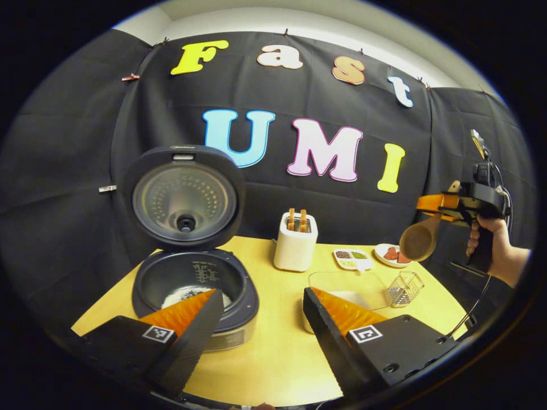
Q1. How far back from the lens is the rice cooker at pixel (195, 285), in centimeters?
A1. About 38.7 cm.

Q2. How far does the camera sit from the spot at (188, 201), in centimeters?
A2. Maybe 32.6 cm.

Q3. From this vantage point, how far off is the sectioned dish at pixel (352, 259), in centimeters?
A3. The sectioned dish at pixel (352, 259) sits about 65.8 cm away.

Q4. which one closer to camera, the white toaster at pixel (295, 247) or the spot at (255, 117)?
A4. I'd say the white toaster at pixel (295, 247).

Q5. For the spot at (264, 301) and the spot at (325, 199), whose distance to the camera is larger?
A5. Looks like the spot at (325, 199).

Q6. How long would a straight line from the white toaster at pixel (295, 247) to the rice cooker at pixel (195, 285) be, in centimeters?
A6. That's roughly 31.0 cm.

Q7. Tell me how far into the scene the spot at (244, 80) sits, measured from the camera. [centimeters]
A7. I'd say 67.4 cm.

